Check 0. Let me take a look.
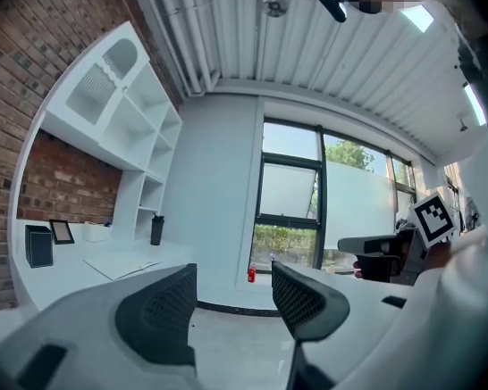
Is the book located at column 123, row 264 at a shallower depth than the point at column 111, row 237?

Yes.

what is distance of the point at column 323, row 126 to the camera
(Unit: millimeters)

The depth of the point at column 323, row 126 is 1896 mm.

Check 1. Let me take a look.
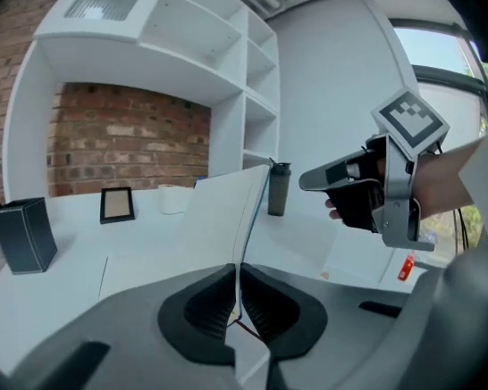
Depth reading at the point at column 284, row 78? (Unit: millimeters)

The range from the camera to the point at column 284, row 78 is 906 mm.

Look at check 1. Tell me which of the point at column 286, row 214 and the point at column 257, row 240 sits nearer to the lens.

Checking the point at column 286, row 214 against the point at column 257, row 240, the one with less depth is the point at column 257, row 240.

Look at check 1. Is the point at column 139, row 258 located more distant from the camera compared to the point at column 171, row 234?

No.

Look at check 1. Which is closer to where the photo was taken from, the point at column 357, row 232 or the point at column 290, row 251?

Of the point at column 357, row 232 and the point at column 290, row 251, the lower depth value goes to the point at column 290, row 251.

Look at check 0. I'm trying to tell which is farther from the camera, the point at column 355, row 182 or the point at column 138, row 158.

For the point at column 355, row 182 versus the point at column 138, row 158, the deeper object is the point at column 355, row 182.

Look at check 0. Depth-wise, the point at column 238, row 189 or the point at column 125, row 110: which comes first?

For the point at column 238, row 189 versus the point at column 125, row 110, closer to the camera is the point at column 125, row 110.

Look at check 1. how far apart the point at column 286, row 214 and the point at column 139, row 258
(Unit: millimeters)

Taking depth into account, the point at column 286, row 214 and the point at column 139, row 258 are 544 mm apart.

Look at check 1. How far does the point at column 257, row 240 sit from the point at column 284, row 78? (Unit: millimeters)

The straight-line distance between the point at column 284, row 78 and the point at column 257, row 240 is 1265 mm.

